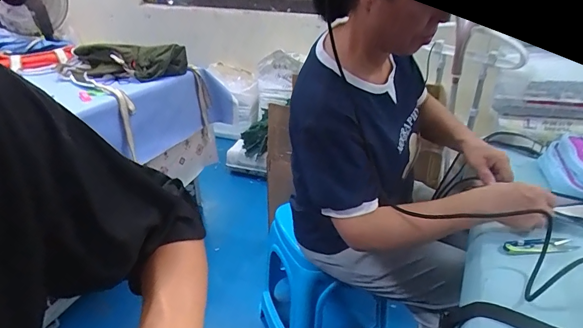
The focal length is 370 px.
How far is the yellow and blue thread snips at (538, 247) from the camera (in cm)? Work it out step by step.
Endpoints: (503, 249), (579, 245)
True size ≈ 11.4 cm
Size in the image = √((579 − 503)² + (249 − 245)²) = 76 px
Depth = focal length × true size / size in the image = 370 × 11.4 / 76 = 55.5 cm
